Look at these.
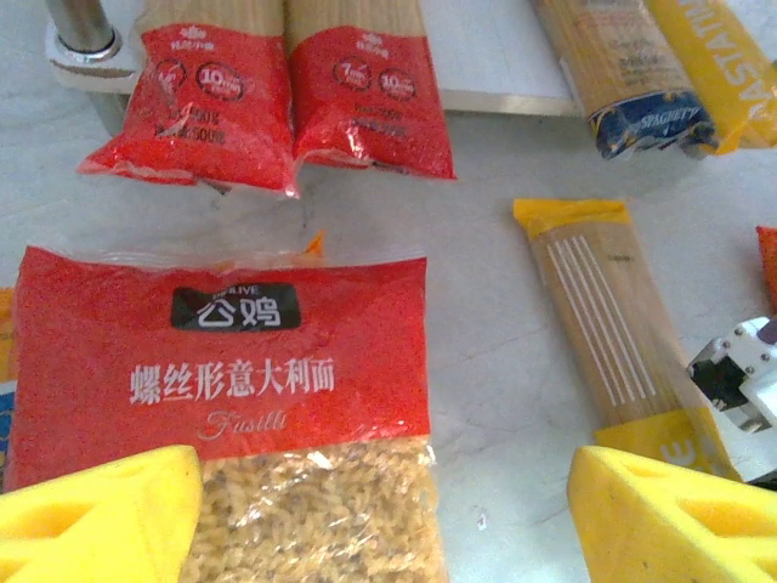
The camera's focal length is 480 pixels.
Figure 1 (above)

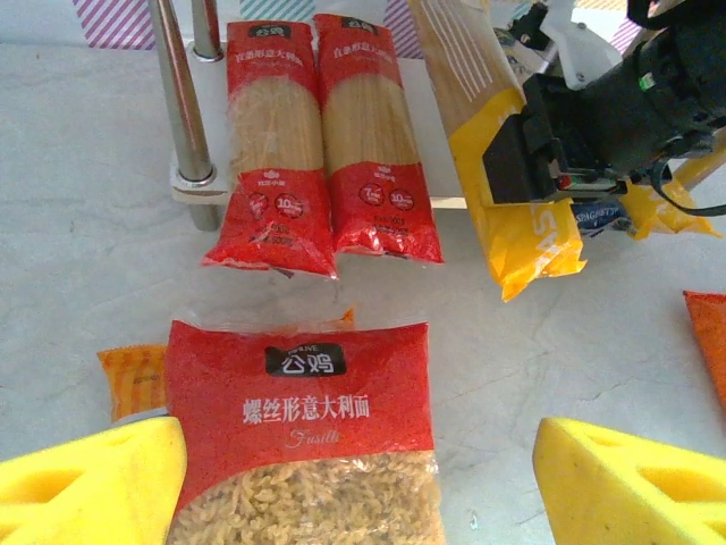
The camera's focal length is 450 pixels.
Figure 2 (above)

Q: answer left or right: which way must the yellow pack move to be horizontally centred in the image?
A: left
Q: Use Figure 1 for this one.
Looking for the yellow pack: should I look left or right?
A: right
